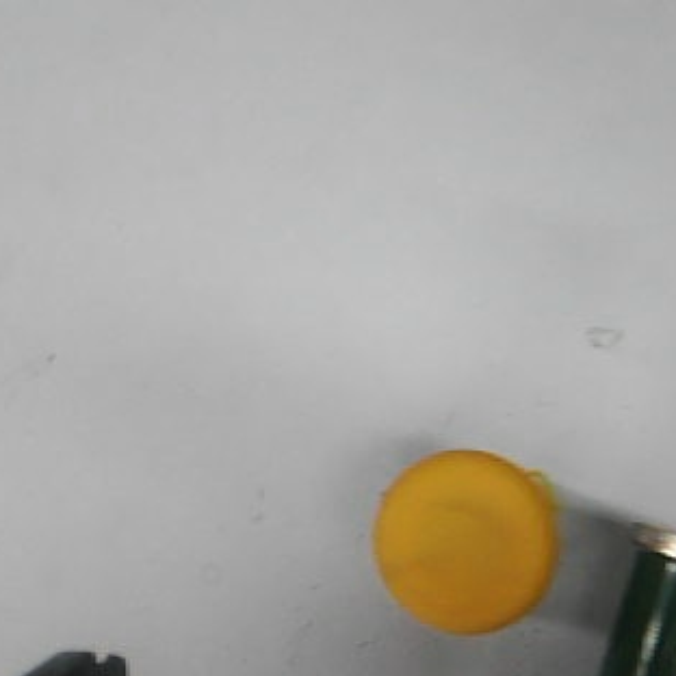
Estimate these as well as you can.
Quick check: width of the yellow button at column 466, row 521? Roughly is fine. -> 0.04 m
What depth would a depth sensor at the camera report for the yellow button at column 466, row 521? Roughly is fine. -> 0.22 m
